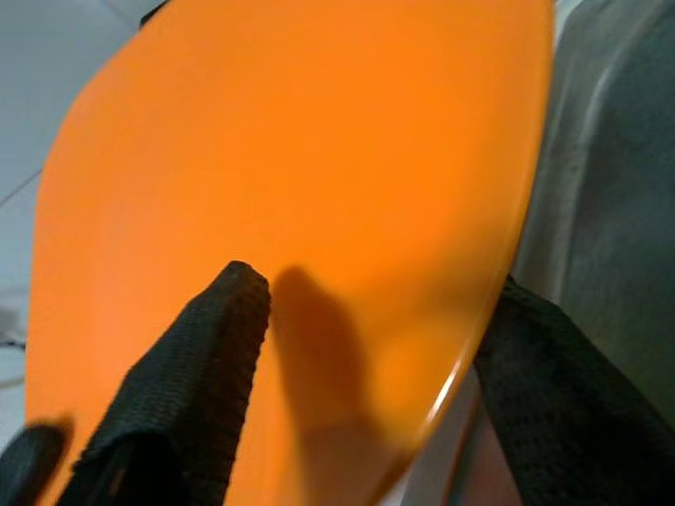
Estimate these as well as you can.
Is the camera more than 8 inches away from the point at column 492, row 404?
No.
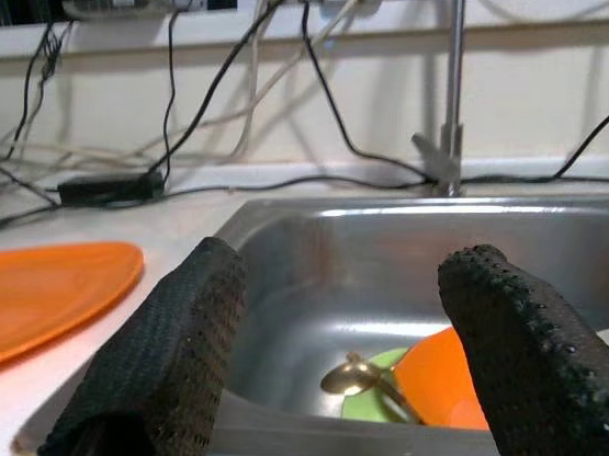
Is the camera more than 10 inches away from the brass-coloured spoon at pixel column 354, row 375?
Yes.
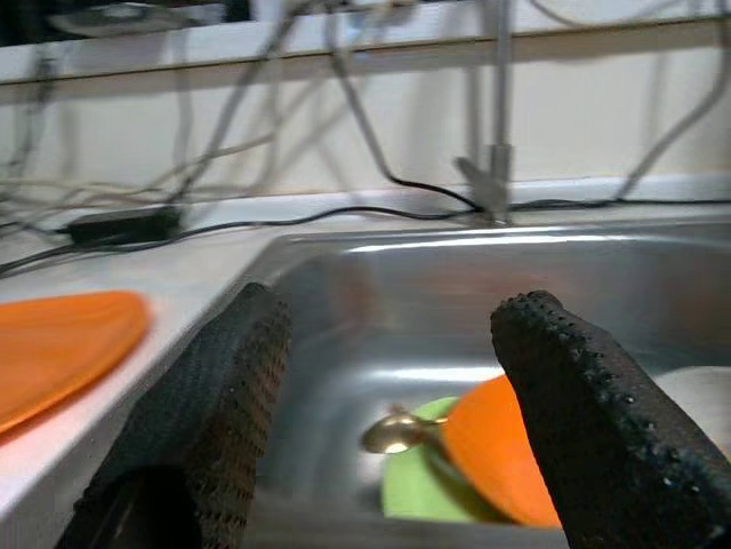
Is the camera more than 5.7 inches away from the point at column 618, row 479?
No.
